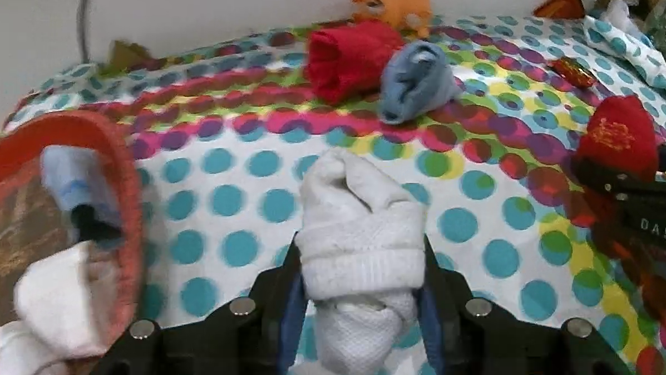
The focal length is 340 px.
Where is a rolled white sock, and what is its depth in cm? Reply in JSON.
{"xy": [360, 211], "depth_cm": 10.3}
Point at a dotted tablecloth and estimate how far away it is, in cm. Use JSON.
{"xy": [232, 166], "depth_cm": 22.3}
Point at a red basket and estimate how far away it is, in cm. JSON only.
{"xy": [129, 189], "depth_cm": 16.3}
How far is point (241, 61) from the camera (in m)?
0.316
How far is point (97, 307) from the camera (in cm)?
11.4
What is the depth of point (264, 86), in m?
0.284
